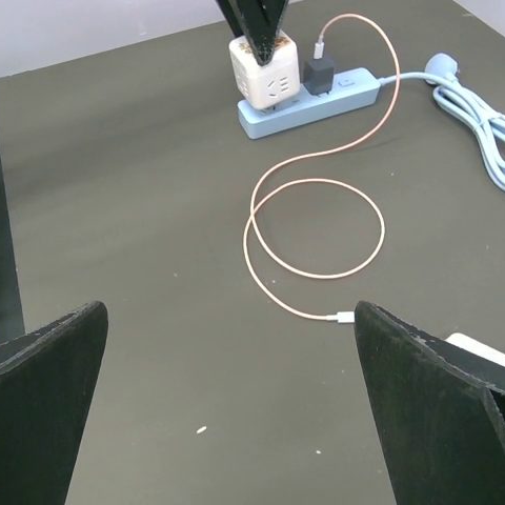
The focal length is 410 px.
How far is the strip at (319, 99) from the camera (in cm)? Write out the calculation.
True span ≈ 17.5 cm
Opposite edges: (239, 122), (378, 83)
Span in the image = √((378 - 239)² + (122 - 83)²) = 144 px
Depth = focal length × true span / span in the image = 410 × 17.5 / 144 = 49.8 cm
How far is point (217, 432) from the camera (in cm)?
31.6
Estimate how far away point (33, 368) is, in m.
0.095
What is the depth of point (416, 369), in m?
0.099
